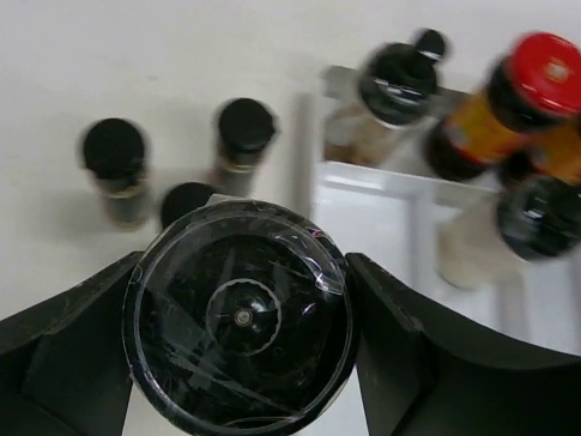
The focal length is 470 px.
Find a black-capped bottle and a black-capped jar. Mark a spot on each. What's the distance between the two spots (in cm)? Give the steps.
Black-capped bottle: pixel (538, 222), depth ≈ 29.6 cm
Black-capped jar: pixel (244, 120), depth ≈ 30.1 cm
Offset across the image ≈ 19.9 cm
Depth offset = 30.1 − 29.6 = 0.5 cm
Distance = √(offset across the image² + depth offset²) = √(19.9² + 0.5²) = 19.9 cm
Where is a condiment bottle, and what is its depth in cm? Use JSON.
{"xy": [540, 88], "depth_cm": 31.3}
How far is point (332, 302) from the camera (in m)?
0.12
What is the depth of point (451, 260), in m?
0.38
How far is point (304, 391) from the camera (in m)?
0.11
